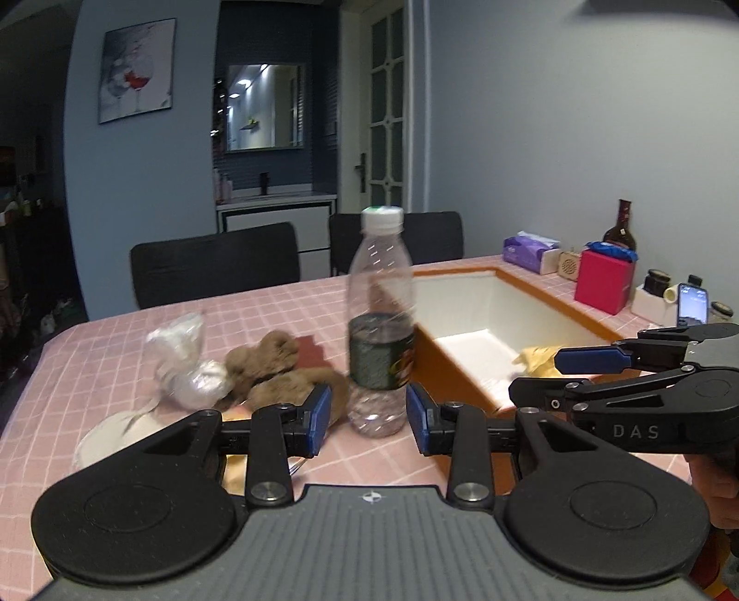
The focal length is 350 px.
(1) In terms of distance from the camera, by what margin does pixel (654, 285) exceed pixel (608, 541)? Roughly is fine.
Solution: 546 mm
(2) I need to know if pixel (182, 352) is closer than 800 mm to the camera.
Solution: yes
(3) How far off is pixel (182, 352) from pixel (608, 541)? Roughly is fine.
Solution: 381 mm
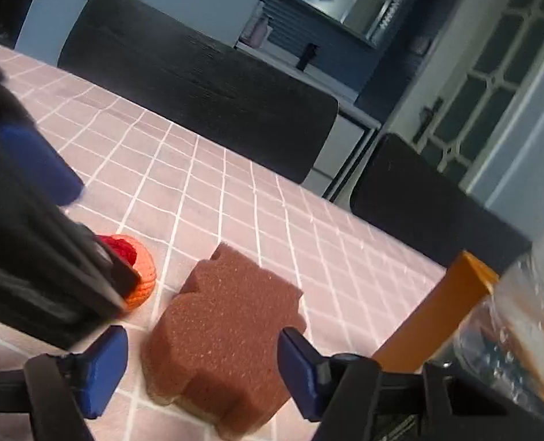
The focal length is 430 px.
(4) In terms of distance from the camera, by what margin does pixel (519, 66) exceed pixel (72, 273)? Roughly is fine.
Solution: 1295 mm
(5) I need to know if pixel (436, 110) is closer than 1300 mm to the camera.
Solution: no
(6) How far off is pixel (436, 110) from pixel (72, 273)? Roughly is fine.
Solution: 2009 mm
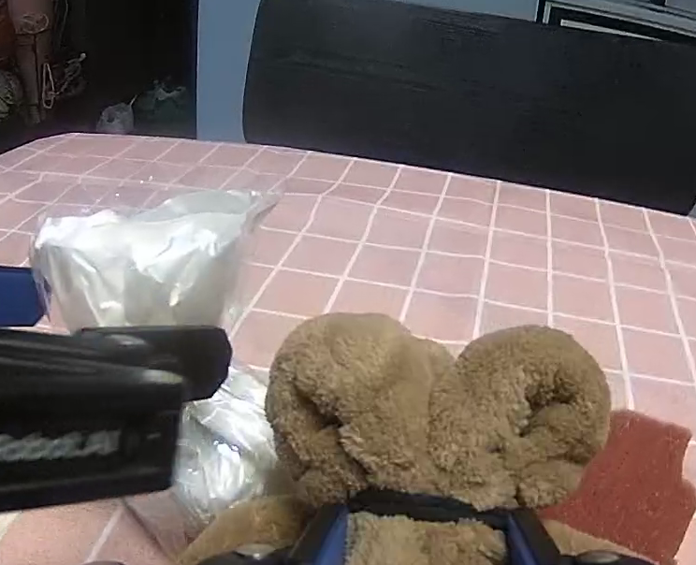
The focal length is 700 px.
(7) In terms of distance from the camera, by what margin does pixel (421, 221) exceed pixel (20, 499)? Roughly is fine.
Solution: 379 mm
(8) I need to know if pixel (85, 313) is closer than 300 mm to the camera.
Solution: yes
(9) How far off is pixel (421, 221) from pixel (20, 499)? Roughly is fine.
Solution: 397 mm
